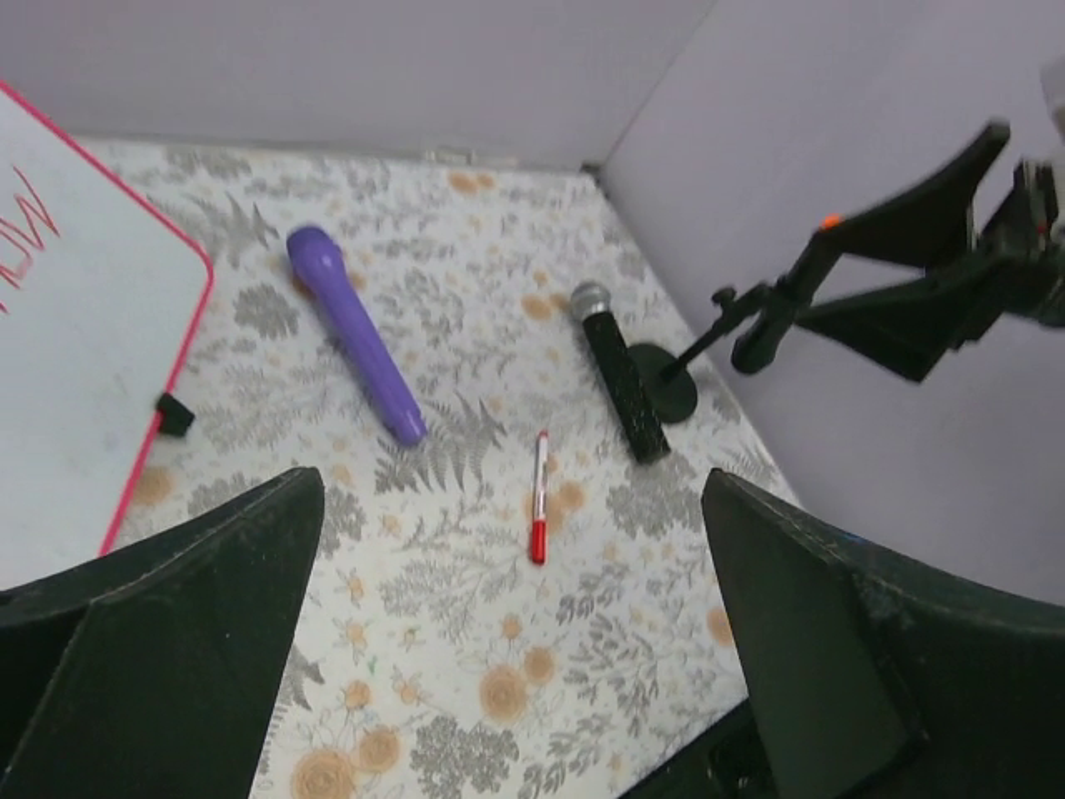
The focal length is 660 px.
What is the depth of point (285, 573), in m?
0.13
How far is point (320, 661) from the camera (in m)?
0.46
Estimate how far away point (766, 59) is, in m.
0.81
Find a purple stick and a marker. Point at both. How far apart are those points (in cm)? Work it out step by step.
Purple stick: at (317, 257), depth ≈ 59.9 cm
Marker: at (538, 541), depth ≈ 59.4 cm
Difference across the image ≈ 33.0 cm
Depth difference = 59.9 - 59.4 = 0.5 cm
Straight-line distance = √(difference across the image² + depth difference²) = √(33.0² + 0.5²) = 33.0 cm
